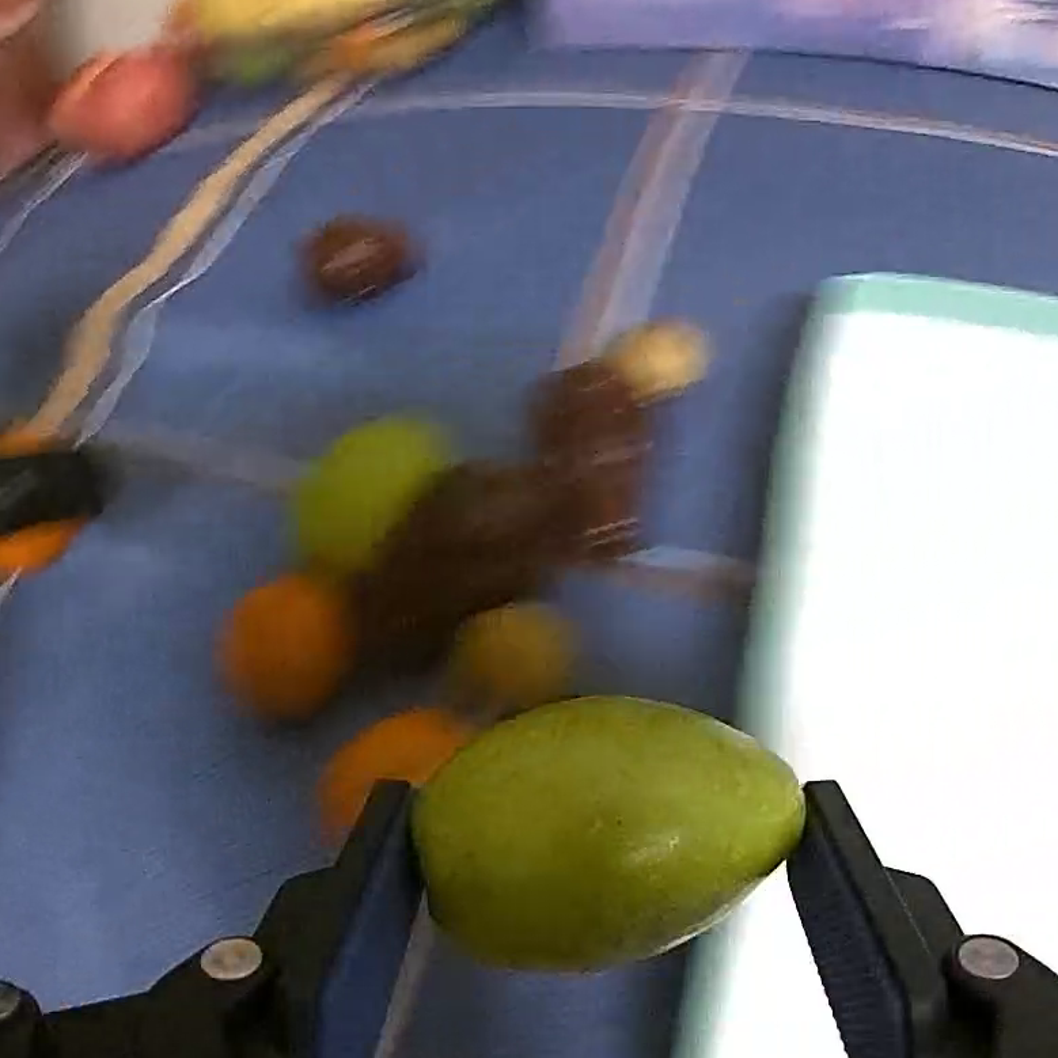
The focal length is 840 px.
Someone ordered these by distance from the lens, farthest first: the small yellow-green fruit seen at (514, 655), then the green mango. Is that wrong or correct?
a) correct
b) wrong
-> a) correct
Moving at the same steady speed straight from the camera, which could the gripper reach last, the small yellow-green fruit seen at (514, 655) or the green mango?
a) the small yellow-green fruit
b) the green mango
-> a) the small yellow-green fruit
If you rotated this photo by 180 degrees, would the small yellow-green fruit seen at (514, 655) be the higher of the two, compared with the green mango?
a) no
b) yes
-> a) no
